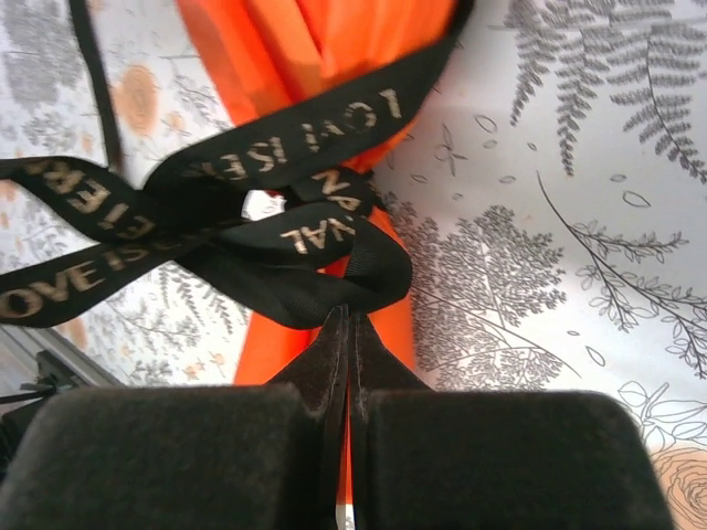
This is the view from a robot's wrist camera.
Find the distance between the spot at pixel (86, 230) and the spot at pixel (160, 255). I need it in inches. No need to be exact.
About 1 inch.
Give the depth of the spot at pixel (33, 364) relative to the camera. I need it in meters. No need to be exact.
Maybe 0.54 meters.
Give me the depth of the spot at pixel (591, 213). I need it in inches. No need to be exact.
Roughly 6 inches from the viewpoint.
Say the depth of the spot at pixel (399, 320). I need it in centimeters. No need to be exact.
Its depth is about 18 centimeters.
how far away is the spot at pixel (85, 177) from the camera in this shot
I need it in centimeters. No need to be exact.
Approximately 13 centimeters.
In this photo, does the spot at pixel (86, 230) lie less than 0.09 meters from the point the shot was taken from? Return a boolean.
False
